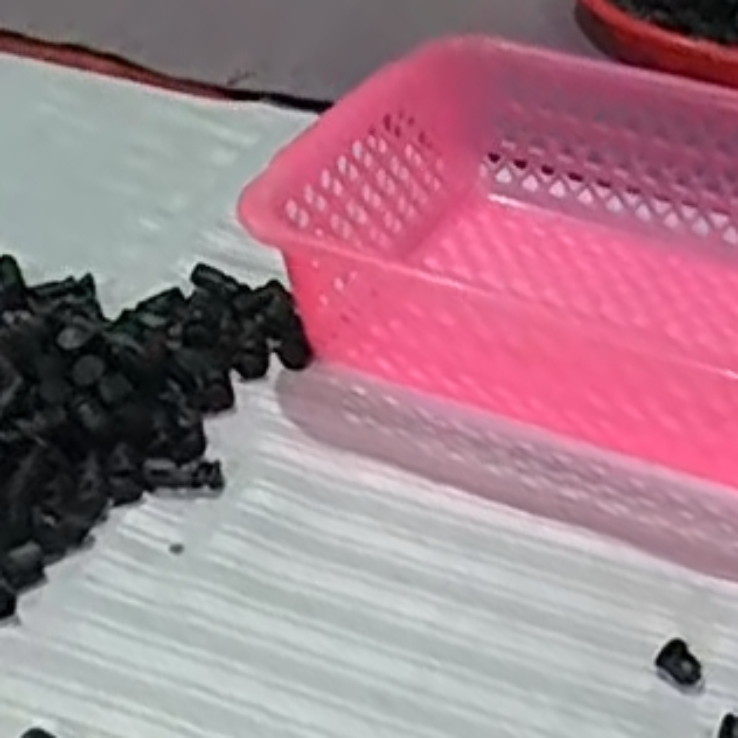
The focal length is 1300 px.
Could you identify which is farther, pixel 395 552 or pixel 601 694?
pixel 395 552

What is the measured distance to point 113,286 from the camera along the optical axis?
560mm

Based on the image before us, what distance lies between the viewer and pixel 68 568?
44.3 centimetres

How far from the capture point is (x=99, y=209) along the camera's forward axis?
0.622 meters

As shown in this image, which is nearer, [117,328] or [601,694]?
[601,694]

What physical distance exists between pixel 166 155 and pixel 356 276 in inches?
8.47

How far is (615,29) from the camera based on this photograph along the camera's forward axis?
707mm

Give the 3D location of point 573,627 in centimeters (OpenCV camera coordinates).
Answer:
(6.6, 8.3, 42.1)

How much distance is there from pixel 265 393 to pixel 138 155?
201 mm

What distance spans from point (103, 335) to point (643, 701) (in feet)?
0.797

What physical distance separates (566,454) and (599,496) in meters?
0.022

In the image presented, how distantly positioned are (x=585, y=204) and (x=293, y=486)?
21.3 cm

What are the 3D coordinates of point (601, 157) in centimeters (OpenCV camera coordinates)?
(10.7, -9.7, 58.4)

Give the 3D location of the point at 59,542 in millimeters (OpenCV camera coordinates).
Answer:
(-102, 57, 446)

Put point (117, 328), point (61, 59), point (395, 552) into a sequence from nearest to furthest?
point (395, 552)
point (117, 328)
point (61, 59)

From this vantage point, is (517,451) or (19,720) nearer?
(19,720)

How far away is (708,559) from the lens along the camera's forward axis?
443mm

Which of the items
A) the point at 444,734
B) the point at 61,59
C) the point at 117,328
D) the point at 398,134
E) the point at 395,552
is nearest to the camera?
the point at 444,734

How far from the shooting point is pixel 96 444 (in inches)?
18.58

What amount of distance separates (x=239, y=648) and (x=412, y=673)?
5.5 cm

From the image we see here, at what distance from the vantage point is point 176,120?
680 mm

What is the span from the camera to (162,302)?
54.9cm

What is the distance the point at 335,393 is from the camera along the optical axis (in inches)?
20.26
